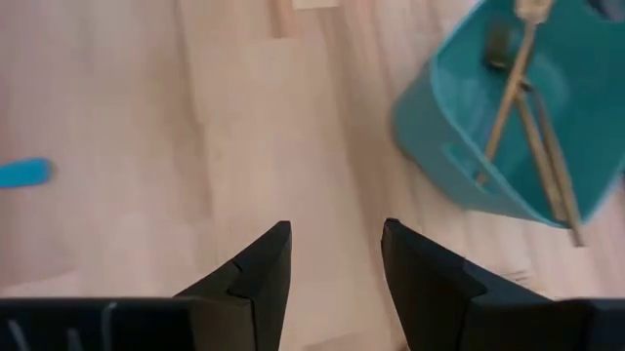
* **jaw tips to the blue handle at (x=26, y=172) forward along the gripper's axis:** 102 millimetres
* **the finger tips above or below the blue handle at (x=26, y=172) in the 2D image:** Below
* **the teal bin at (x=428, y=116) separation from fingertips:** 129 millimetres
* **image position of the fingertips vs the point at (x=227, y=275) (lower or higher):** Higher
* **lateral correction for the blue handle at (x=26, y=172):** Left
